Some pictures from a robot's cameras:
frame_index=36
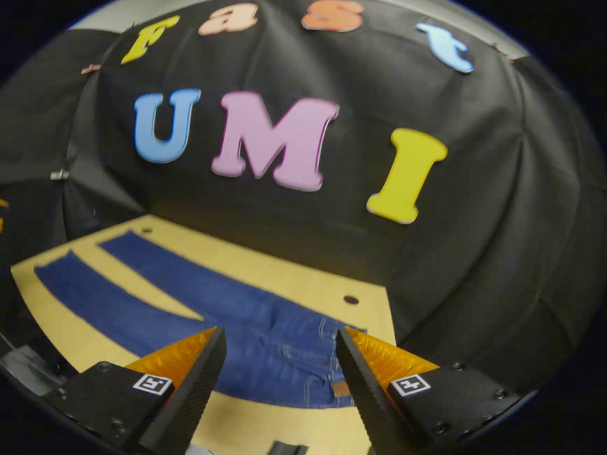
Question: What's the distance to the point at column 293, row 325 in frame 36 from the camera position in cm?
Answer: 43.7 cm.

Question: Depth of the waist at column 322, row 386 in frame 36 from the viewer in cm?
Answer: 28.3 cm.

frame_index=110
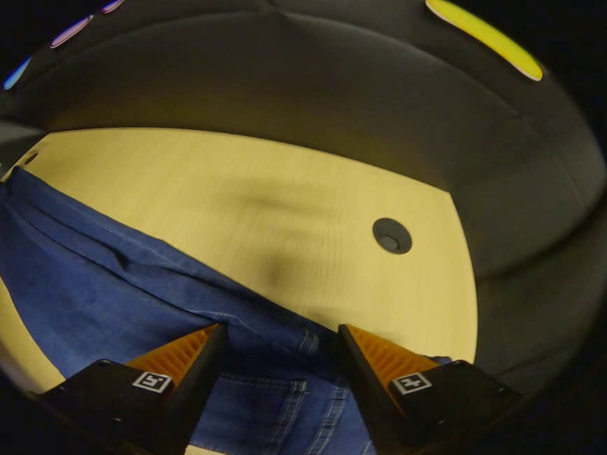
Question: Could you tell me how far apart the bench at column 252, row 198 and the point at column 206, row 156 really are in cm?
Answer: 9.7 cm.

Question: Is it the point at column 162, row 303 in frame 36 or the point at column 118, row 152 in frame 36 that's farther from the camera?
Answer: The point at column 118, row 152 in frame 36.

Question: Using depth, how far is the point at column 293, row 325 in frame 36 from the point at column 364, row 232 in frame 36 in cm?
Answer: 34.4 cm.

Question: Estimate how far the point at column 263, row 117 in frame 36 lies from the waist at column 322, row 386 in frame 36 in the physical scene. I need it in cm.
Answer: 67.5 cm.

